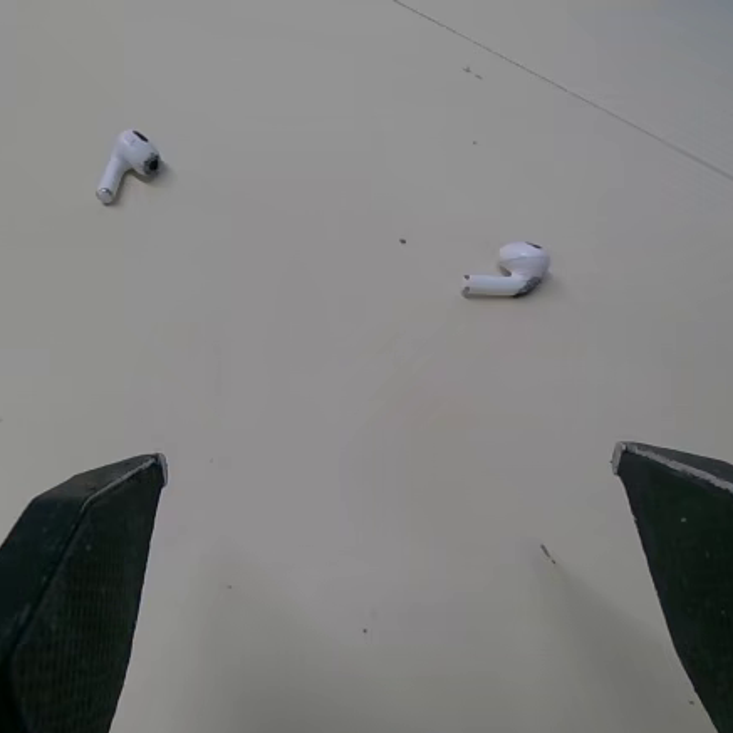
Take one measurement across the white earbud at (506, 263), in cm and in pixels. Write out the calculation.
Actual size ≈ 1.6 cm
Endpoints: (506, 245), (506, 296)
Size in pixels = 296 - 245 = 51 px
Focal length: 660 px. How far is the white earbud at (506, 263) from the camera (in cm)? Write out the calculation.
Distance from the camera = focal length × actual size / size in pixels = 660 × 1.6 / 51 = 20.7 cm
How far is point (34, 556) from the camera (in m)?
0.07
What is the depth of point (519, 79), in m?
0.29
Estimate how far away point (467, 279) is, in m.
0.21
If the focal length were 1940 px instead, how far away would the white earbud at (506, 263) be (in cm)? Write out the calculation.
Distance from the camera = focal length × actual size / size in pixels = 1940 × 1.6 / 51 = 60.9 cm
